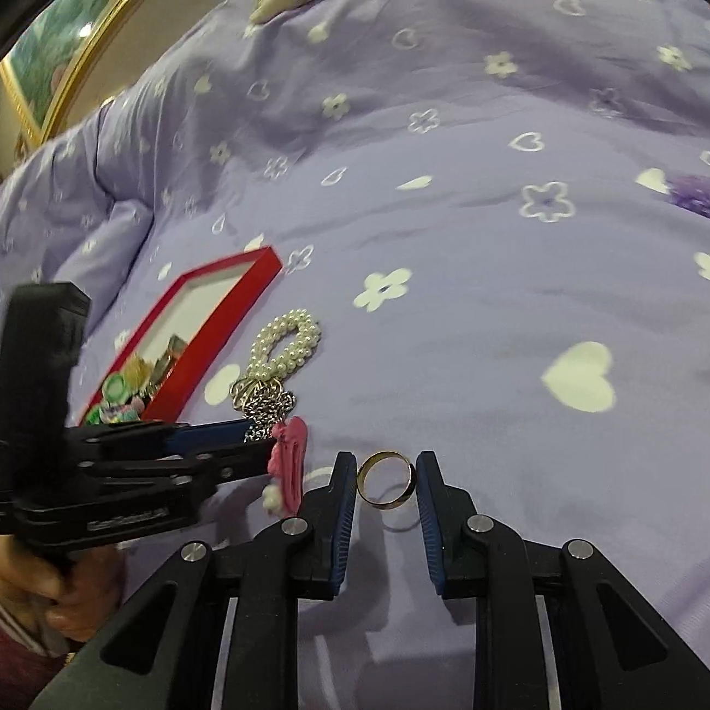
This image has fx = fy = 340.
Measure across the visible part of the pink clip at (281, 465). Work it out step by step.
Physical size ~ 1.9 cm
Edges: (267, 465), (303, 467)
Size in the image = sqrt((303 - 267)**2 + (467 - 465)**2) = 36 px
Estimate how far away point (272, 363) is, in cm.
22.1
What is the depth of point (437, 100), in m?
0.34
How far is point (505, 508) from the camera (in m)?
0.12
